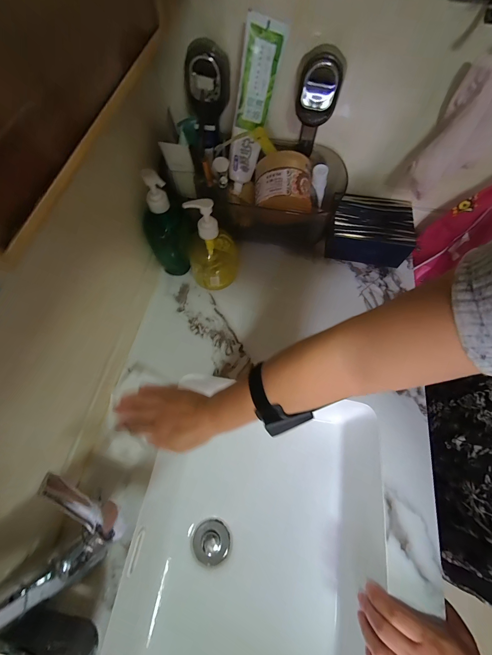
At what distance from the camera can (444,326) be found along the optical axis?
8.47 inches

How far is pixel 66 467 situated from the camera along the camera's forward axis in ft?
1.13

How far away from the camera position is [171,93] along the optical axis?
1.386ft

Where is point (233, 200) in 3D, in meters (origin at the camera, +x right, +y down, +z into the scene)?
(-0.022, -0.218, 0.442)

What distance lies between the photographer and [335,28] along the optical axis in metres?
0.33

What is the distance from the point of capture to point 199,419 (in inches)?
14.35

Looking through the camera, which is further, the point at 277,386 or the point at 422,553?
the point at 422,553

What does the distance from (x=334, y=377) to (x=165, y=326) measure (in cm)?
35.7

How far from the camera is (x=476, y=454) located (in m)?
0.35

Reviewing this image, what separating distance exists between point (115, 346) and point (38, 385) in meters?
0.12

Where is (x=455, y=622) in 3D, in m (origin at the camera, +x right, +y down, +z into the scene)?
(0.251, 0.355, 0.310)

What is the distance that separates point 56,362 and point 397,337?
0.49 meters

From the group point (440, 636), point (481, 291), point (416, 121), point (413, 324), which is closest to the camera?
point (481, 291)

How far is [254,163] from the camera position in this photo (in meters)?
0.44

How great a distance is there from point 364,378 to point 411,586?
306mm

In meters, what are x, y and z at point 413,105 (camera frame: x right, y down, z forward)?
(0.268, -0.353, 0.411)

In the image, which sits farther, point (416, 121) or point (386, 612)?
point (416, 121)

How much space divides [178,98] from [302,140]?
0.22 metres

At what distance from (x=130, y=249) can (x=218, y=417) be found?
0.35 m

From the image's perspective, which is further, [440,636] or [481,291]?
[440,636]

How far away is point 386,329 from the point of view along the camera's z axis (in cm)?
24.4

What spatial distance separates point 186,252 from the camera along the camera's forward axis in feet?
1.56

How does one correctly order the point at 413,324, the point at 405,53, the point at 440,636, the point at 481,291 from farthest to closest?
the point at 405,53
the point at 440,636
the point at 413,324
the point at 481,291
